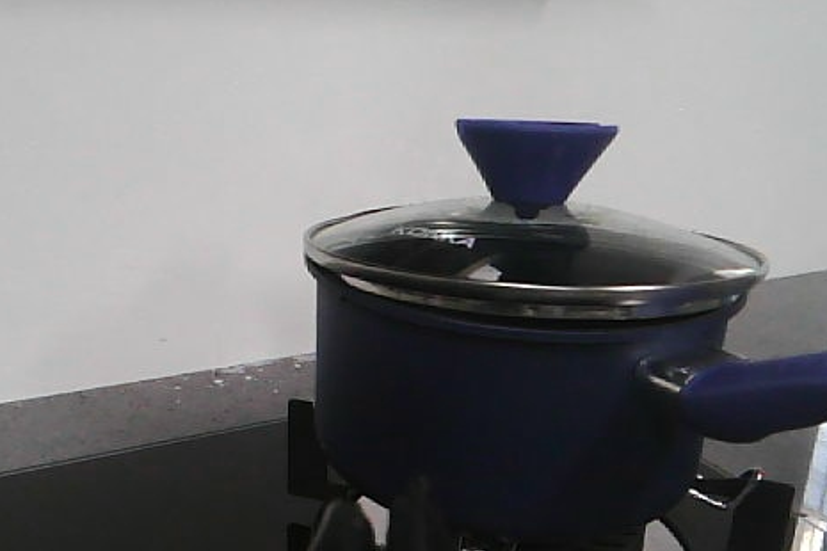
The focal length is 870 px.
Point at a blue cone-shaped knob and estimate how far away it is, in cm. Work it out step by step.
Location: (532, 164)
Edge pixels: (534, 207), (537, 122)
Apparent size = sqrt((537 - 534)**2 + (207 - 122)**2) = 85 px
Real size ~ 3.2 cm
Depth = focal length * real size / apparent size = 870 * 3.2 / 85 = 32.8 cm
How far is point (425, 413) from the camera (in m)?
0.30
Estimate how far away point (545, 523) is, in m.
0.30
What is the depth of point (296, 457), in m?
0.42
